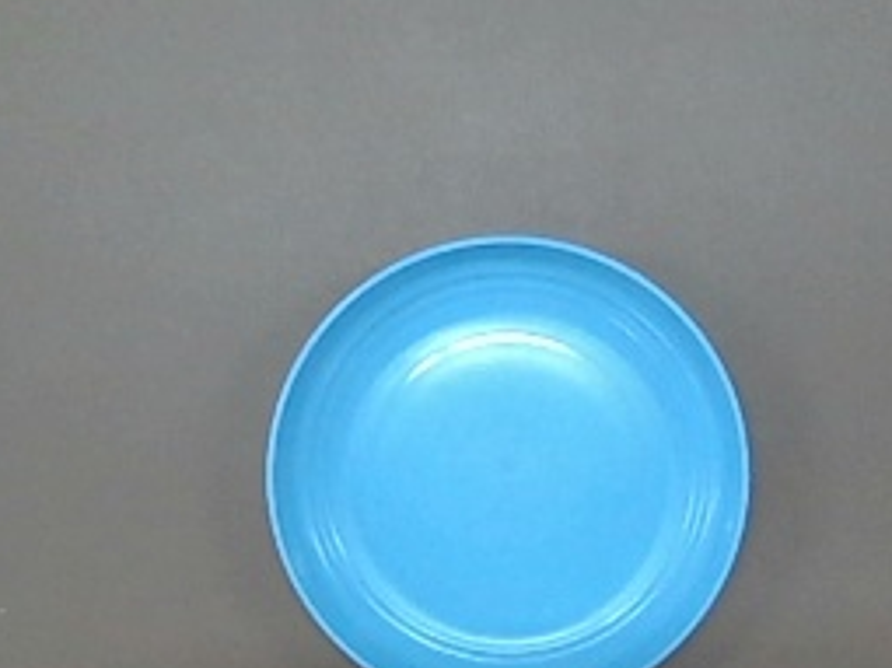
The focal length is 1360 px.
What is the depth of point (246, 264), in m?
0.569
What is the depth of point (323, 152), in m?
0.563
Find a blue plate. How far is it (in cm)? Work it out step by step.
Position in the image: (505, 473)
Edge pixels: (267, 477), (750, 477)
Size in pixels = 750 - 267 = 483 px
Physical size: about 19.7 cm
Depth = focal length * physical size / size in pixels = 1360 * 19.7 / 483 = 55.5 cm
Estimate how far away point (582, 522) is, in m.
0.569
